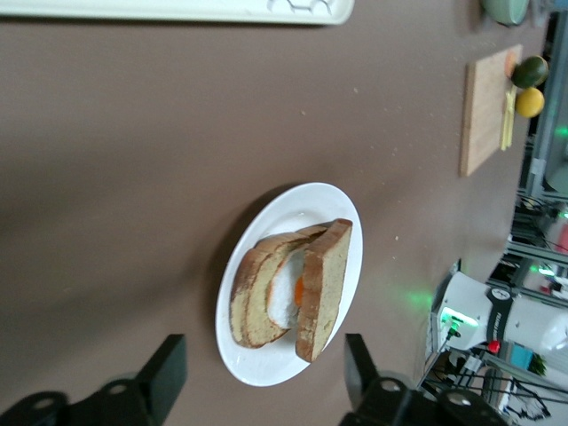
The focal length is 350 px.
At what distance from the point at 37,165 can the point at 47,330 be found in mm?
110

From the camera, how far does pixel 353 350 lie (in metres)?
0.138

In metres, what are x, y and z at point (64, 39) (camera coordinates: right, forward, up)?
(-0.132, 0.203, 0.106)

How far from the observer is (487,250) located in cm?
114.3

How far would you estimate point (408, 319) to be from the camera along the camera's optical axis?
72.7 centimetres

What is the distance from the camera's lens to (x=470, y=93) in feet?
2.256

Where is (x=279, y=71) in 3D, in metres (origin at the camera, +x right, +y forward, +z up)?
(-0.007, 0.327, 0.139)

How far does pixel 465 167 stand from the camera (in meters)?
0.755

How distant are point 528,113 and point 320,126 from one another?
0.870 m

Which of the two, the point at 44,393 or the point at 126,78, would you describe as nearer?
the point at 44,393

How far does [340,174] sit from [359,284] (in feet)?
0.632

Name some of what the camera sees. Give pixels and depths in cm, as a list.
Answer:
- small round white plate [258, 365]: 35.7 cm
- egg slice [284, 293]: 34.5 cm

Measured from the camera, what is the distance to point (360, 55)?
41.4 cm

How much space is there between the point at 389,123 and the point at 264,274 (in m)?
0.308

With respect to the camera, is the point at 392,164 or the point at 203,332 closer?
the point at 203,332

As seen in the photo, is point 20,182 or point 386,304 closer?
point 20,182

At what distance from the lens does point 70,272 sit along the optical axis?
0.231 m

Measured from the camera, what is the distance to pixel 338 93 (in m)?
0.399
